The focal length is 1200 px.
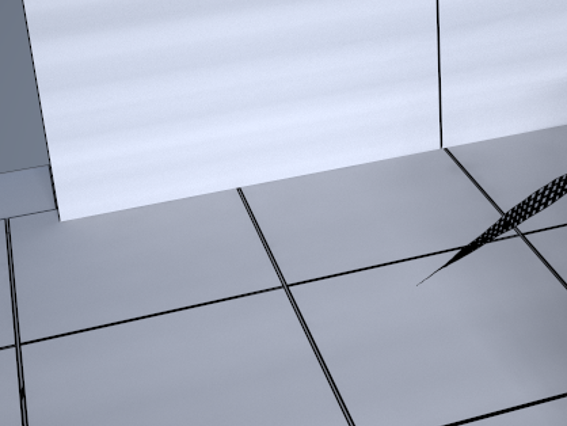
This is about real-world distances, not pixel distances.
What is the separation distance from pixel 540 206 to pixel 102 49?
5.39ft

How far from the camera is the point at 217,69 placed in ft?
10.3

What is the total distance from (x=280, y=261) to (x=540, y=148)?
2.92 ft

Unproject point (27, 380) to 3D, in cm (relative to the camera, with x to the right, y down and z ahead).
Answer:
(-53, 34, 263)

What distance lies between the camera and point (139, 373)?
8.56 feet

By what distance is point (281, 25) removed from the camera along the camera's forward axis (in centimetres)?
311

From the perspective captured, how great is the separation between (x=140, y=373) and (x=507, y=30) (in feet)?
4.65

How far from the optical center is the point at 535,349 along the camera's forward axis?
2.55 metres

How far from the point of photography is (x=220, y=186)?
3286mm

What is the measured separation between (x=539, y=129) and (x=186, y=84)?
1058 millimetres

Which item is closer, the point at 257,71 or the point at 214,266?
the point at 214,266

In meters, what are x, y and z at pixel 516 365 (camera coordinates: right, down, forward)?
(0.48, 0.32, 2.51)

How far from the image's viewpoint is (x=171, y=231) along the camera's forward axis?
10.2ft

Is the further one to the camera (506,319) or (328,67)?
(328,67)

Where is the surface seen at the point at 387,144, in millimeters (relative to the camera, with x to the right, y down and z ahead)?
(291, -192, 3355)

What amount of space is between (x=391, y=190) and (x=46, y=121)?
91 cm

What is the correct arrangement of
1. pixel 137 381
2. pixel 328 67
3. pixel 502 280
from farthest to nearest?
pixel 328 67 → pixel 502 280 → pixel 137 381

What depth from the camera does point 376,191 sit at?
3.21 metres

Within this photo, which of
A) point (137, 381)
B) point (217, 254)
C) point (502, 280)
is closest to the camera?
point (137, 381)

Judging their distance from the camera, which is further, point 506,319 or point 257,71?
point 257,71

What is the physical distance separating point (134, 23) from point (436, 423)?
1.28m

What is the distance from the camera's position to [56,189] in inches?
125

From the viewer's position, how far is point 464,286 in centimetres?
278
